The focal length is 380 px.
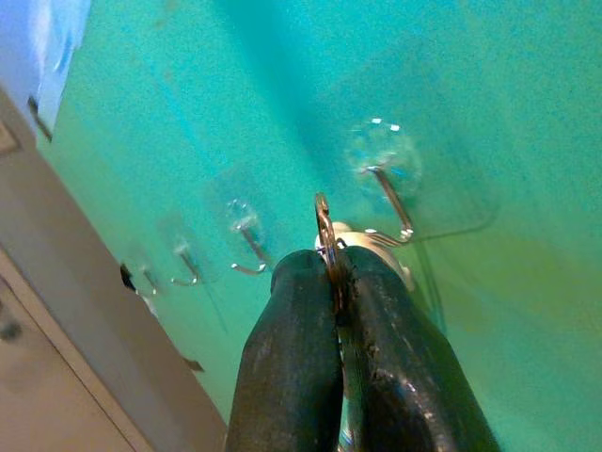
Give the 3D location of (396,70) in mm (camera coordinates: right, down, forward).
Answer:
(31, -51, 124)

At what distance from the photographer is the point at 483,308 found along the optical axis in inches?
5.89

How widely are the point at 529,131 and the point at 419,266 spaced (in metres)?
0.069

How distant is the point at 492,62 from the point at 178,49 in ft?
0.500

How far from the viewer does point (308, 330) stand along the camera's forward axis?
2.49 inches

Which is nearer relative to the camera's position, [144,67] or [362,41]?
[362,41]

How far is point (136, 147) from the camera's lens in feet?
0.925

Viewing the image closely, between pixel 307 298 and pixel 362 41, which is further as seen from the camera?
pixel 362 41

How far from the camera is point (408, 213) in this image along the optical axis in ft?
0.488

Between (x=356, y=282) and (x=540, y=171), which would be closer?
(x=356, y=282)

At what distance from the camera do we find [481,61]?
0.351 feet

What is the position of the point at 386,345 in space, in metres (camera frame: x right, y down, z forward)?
(0.014, 0.020, 0.062)

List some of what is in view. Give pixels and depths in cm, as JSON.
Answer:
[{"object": "hook", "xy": [390, 193], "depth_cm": 15.0}]

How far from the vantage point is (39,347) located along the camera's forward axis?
1.009 m

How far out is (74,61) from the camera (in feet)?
0.922

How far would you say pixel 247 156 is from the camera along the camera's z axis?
199 millimetres

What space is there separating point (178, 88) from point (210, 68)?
35 mm

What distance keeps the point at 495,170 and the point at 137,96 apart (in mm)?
219
